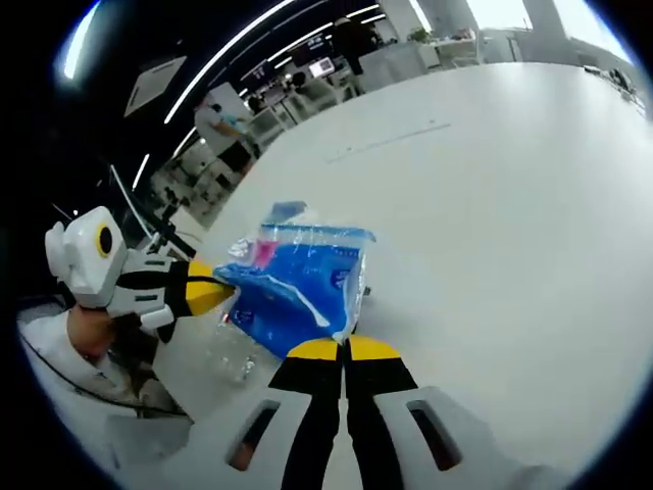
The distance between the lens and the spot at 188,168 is 4169 mm.
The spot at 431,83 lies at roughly 581 mm from the camera.
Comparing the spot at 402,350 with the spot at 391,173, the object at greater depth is the spot at 391,173.
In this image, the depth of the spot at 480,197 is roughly 219 mm.
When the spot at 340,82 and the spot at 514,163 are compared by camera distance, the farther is the spot at 340,82.
